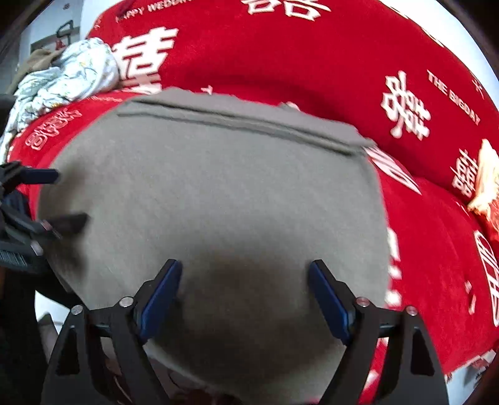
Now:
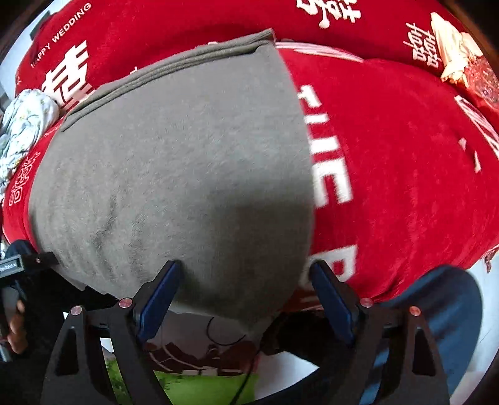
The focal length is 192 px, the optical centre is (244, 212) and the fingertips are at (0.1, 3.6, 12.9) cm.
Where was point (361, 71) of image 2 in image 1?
[418, 205]
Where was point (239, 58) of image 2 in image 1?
[339, 157]
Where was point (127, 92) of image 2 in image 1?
[218, 126]
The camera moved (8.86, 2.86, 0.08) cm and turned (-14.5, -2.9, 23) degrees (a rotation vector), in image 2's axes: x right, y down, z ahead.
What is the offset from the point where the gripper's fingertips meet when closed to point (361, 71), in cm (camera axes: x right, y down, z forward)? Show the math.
Same point in image 1: (418, 205)
Lens distortion: too large to triangulate
Depth ≈ 15.6 cm
Right of the camera ≈ 14.6 cm
Down from the camera ≈ -17.7 cm
From the fingertips = (right, down, depth) - fingertips = (14.6, -17.7, 15.6) - (0.1, 3.6, 12.9) = (14.5, -21.3, 2.7) cm
Would the fingertips close on that exact spot? no
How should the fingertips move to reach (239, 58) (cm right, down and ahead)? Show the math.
Same point in image 1: (339, 157)
Lens distortion: too large to triangulate
Depth ≈ 17.2 cm
Right of the camera ≈ -0.7 cm
Down from the camera ≈ -18.2 cm
From the fingertips = (right, down, depth) - fingertips = (-0.7, -18.2, 17.2) - (0.1, 3.6, 12.9) = (-0.8, -21.8, 4.3) cm
Would the fingertips close on that exact spot? no
